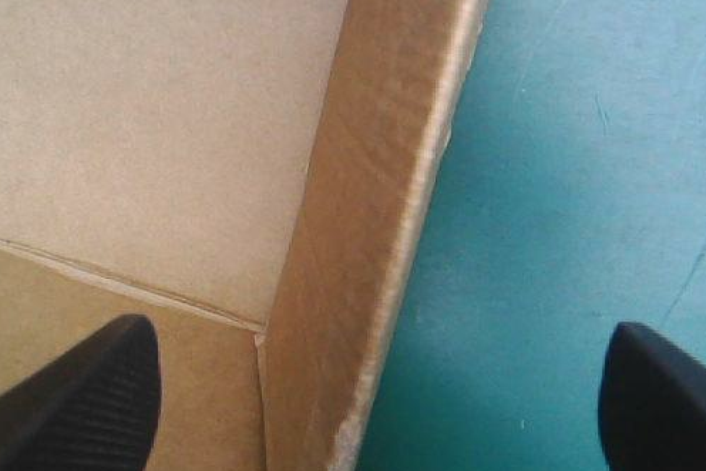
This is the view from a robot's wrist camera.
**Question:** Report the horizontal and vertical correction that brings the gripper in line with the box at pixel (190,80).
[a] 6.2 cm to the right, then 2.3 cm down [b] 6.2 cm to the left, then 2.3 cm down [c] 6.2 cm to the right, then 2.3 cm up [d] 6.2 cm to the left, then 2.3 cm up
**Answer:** d

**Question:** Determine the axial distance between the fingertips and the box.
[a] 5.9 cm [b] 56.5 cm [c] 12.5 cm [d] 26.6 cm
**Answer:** c

